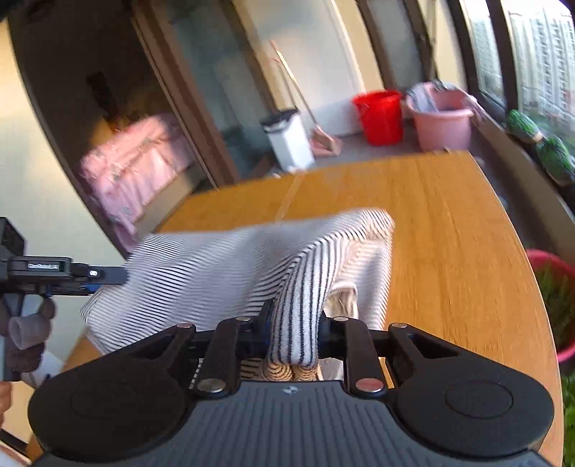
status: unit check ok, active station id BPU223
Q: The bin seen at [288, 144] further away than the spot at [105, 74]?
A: No.
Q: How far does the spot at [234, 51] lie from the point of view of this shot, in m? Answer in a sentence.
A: The distance from the camera to the spot at [234, 51] comes out to 1.56 metres.
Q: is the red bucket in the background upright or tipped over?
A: upright
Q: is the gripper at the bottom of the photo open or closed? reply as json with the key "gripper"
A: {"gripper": "closed"}
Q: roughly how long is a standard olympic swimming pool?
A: an olympic swimming pool is 50 metres long.
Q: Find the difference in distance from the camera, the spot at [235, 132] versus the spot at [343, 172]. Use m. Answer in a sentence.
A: The range offset of the spot at [235, 132] beyond the spot at [343, 172] is 1.26 metres.
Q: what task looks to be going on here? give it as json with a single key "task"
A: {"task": "folding or handling a striped cloth on a table"}
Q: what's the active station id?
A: BPU223
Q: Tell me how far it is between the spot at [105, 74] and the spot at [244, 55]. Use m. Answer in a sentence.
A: Measured in 3D, the distance from the spot at [105, 74] to the spot at [244, 55] is 2.37 metres.
